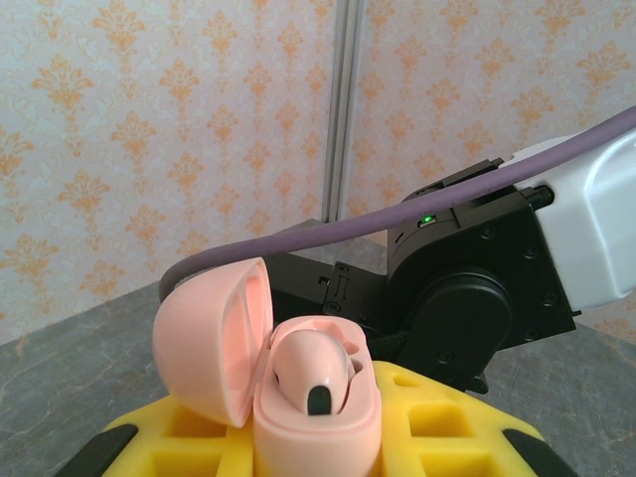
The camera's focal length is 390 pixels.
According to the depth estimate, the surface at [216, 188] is 63.0 centimeters from the camera.
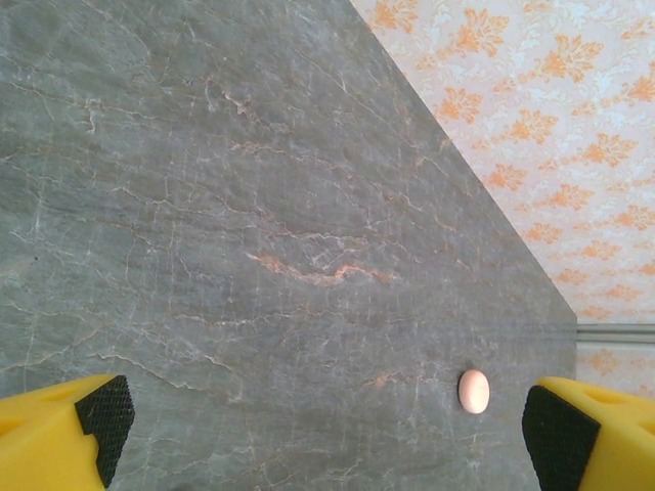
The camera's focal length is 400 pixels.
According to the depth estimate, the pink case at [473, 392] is 46.8 centimeters from the camera.
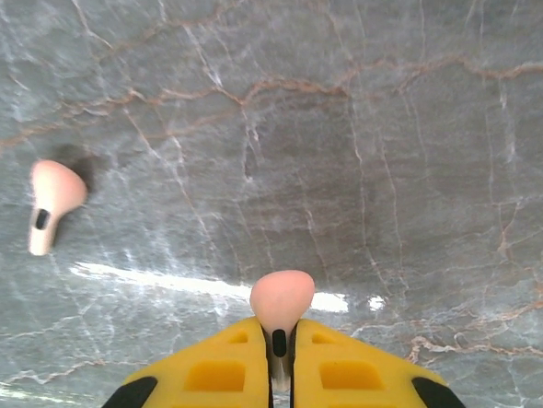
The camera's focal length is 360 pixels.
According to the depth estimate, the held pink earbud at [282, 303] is 9.5 centimeters from the camera.
